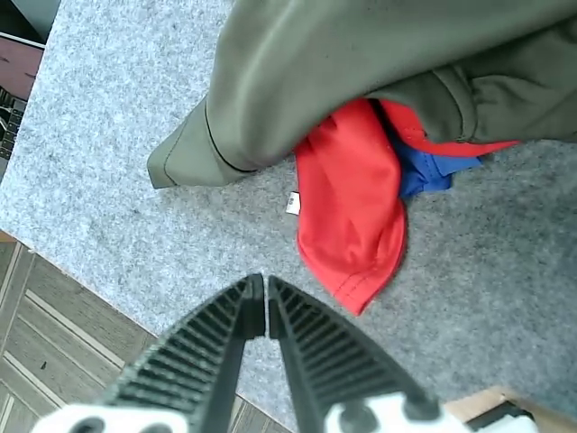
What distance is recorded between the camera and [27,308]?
4.077ft

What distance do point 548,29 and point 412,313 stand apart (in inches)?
5.99

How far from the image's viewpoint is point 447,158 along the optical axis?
207 mm

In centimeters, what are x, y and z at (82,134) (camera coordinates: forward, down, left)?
(34.2, -6.9, 17.1)

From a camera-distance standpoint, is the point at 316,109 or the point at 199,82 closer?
the point at 316,109

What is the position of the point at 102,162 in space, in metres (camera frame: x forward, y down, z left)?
(0.332, -0.044, 0.150)

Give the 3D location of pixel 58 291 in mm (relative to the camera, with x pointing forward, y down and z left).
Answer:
(1190, 217, 665)

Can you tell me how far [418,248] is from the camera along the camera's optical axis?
0.234 m

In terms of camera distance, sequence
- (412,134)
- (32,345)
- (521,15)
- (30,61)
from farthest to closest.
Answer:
(32,345), (30,61), (412,134), (521,15)

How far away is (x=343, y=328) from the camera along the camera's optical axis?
10.3 centimetres

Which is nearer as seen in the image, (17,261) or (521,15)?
(521,15)

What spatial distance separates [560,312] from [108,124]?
0.334 m

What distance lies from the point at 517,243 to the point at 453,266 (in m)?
0.034

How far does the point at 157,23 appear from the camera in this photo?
1.041 feet

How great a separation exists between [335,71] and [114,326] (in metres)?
1.119

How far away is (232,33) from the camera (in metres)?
0.206

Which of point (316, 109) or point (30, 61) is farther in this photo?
point (30, 61)

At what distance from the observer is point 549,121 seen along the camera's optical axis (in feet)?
0.572

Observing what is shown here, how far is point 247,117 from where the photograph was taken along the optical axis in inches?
8.09

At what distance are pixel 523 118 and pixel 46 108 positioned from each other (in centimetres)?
36.9

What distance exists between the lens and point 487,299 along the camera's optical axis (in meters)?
0.219

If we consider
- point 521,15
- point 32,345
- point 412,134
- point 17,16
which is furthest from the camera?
point 32,345

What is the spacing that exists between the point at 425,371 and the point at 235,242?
14.2 cm
